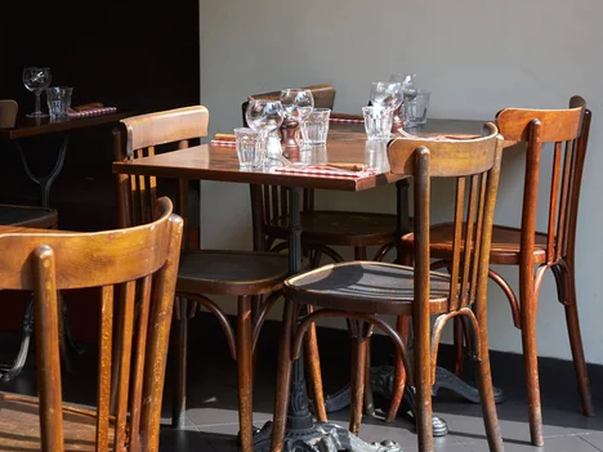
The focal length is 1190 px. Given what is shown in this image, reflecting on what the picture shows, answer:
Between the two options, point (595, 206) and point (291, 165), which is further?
point (595, 206)

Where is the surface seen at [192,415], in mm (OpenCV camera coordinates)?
(-343, 597, 3754)

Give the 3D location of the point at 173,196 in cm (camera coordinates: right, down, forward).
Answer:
(-57, -13, 530)

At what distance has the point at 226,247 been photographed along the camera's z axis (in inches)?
180

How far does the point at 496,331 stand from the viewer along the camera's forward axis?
4149 mm

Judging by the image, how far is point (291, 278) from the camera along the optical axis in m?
3.09

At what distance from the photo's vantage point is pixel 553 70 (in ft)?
13.0

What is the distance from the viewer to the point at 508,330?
4.13 metres

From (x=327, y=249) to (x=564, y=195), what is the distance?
2.46 feet

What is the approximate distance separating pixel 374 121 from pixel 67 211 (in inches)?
82.3

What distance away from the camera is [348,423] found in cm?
369

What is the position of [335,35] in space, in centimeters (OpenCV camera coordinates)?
(12, -69, 429)

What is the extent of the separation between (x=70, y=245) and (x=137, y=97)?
3.96 meters

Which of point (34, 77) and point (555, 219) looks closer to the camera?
point (555, 219)

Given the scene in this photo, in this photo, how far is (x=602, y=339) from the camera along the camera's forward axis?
402 cm

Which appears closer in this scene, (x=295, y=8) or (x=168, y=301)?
(x=168, y=301)

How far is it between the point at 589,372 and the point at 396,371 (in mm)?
735

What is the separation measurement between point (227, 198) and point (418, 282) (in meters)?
1.81

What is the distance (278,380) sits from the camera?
3044 millimetres

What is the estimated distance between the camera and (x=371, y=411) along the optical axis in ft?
12.4

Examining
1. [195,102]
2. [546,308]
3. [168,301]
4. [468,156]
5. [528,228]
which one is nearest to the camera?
[168,301]

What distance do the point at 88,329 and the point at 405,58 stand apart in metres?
1.61

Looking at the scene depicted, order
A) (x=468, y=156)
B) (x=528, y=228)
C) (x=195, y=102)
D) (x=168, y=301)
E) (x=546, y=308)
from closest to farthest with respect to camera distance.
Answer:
(x=168, y=301) < (x=468, y=156) < (x=528, y=228) < (x=546, y=308) < (x=195, y=102)
